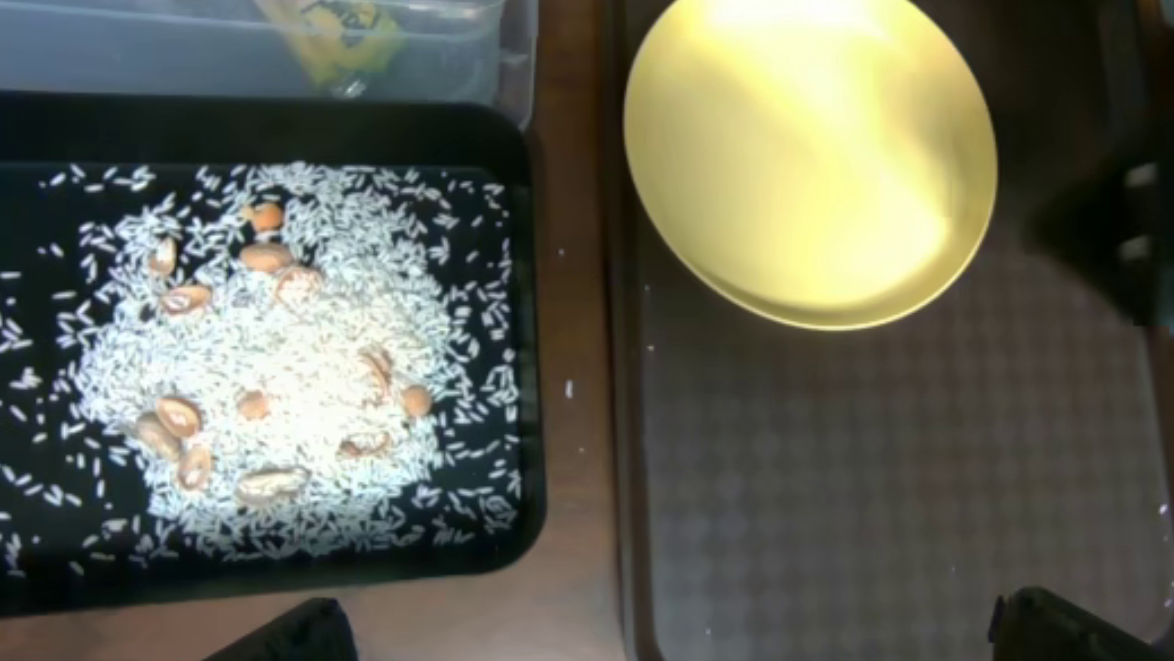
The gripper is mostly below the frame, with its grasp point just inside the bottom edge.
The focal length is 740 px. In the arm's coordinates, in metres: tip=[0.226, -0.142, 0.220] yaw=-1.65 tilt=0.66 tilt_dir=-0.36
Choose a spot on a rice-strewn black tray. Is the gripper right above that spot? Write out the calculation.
Rice-strewn black tray: pixel (26, 141)
Going straight down, the gripper lands at: (550, 540)
Gap right in the picture ≈ -0.211 m
Gap up in the picture ≈ 0.152 m
Picture right, in the arm's axes = (cos(yaw), sin(yaw)) = (cos(-1.65), sin(-1.65)) = (-0.079, -0.997)
Picture up, in the arm's axes = (-sin(yaw), cos(yaw)) = (0.997, -0.079)
Move = gap right × picture right + gap up × picture up = -0.211 × (-0.079, -0.997) + 0.152 × (0.997, -0.079) = (0.168, 0.198) m
Goal = tip + move = (0.226, -0.142) + (0.168, 0.198) = (0.394, 0.056) m
Length of the move = √(0.168² + 0.198²) = 0.260 m
Lined up (within 0.02 m)? 0.260 ≥ 0.02, so no
